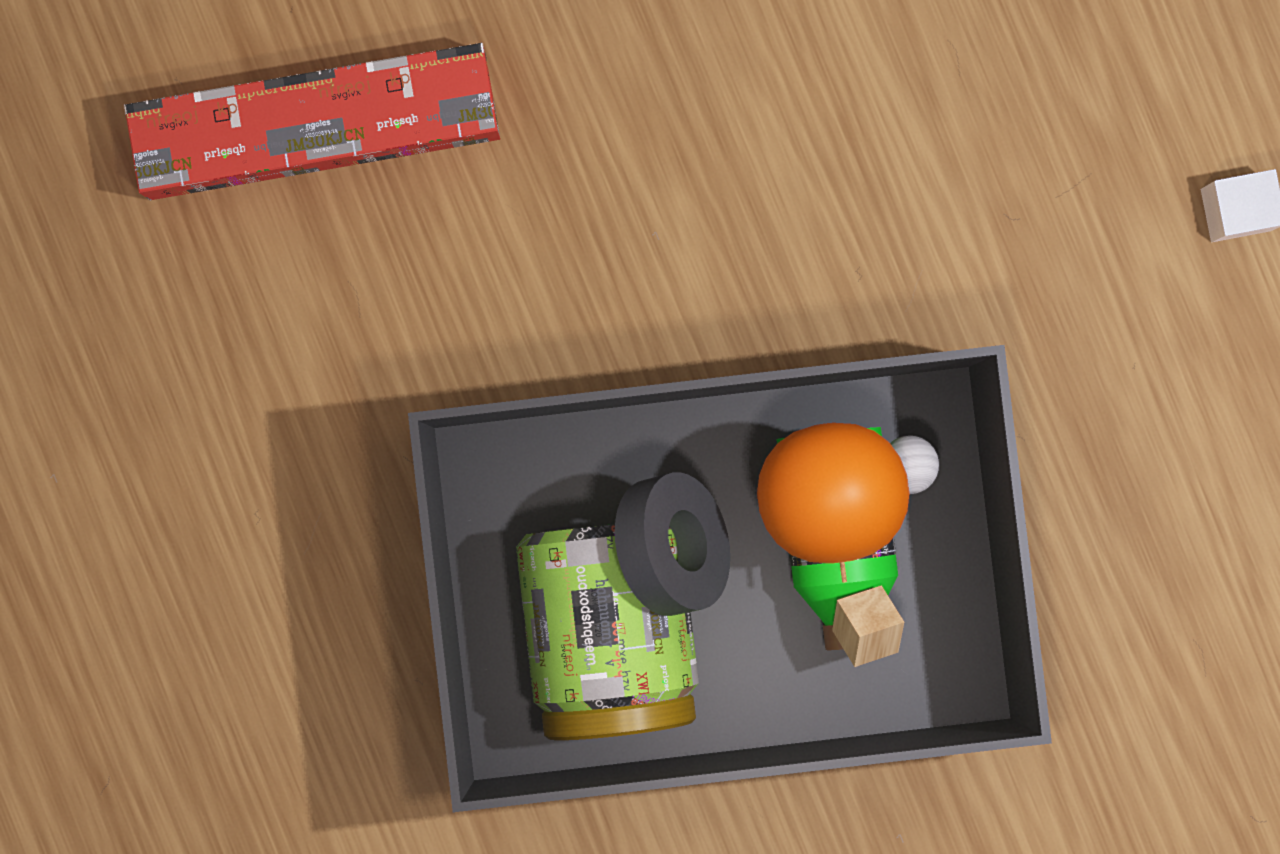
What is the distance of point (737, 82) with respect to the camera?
1515mm

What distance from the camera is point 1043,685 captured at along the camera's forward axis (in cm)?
138.5

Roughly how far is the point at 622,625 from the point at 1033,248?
31.3cm

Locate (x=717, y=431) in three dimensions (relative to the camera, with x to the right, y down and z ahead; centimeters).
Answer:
(4.2, 0.2, 150.6)

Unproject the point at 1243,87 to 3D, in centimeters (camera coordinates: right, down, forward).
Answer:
(32.9, -18.5, 151.5)

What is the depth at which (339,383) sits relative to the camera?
150.9cm

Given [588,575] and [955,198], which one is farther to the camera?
[955,198]

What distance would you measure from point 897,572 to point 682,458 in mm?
133

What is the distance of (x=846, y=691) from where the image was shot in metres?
1.50

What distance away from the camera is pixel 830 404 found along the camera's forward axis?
4.942ft

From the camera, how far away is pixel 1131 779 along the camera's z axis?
150.3 centimetres

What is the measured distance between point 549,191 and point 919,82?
0.21m

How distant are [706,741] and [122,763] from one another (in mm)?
316

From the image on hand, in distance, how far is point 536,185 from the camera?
1513 millimetres

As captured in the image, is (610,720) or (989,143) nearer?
(610,720)

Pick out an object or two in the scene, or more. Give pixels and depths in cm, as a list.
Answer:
- jar (600, 641): 141.5 cm
- box (312, 122): 147.7 cm

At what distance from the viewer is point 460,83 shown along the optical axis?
4.848 ft
